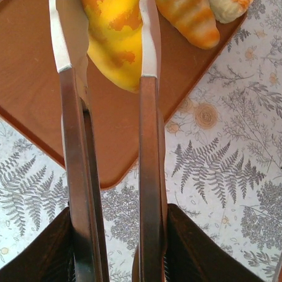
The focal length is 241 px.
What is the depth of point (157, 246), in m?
0.077
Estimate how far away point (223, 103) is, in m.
0.369
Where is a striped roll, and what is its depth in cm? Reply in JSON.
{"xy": [188, 11], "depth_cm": 32.9}
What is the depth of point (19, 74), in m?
0.309
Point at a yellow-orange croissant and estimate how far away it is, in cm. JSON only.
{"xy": [114, 35], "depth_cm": 13.3}
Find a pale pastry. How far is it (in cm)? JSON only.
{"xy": [228, 0], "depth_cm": 33.5}
